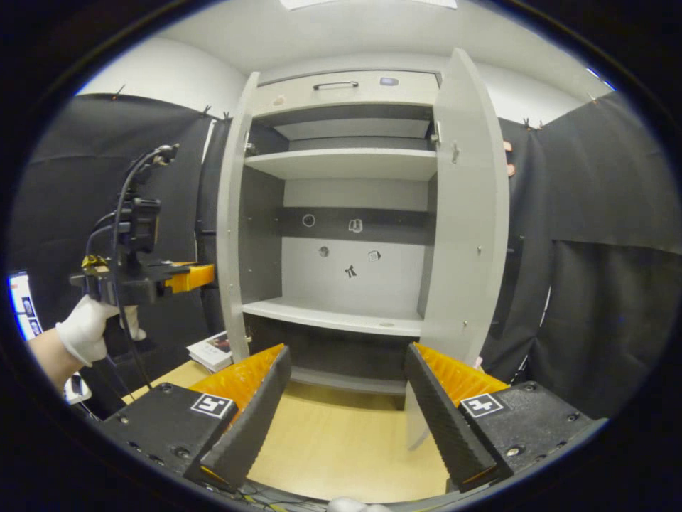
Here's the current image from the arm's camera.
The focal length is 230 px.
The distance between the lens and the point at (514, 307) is 23.3 in.
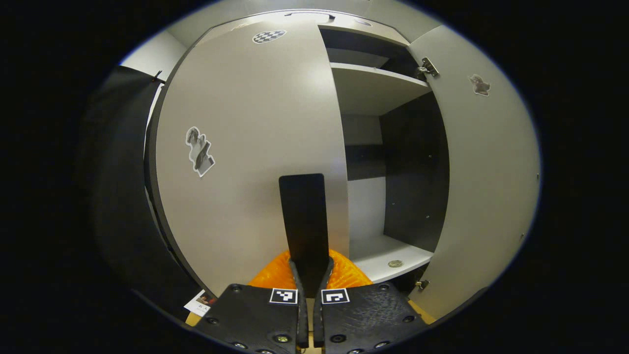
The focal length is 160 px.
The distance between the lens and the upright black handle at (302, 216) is 4.4 in.
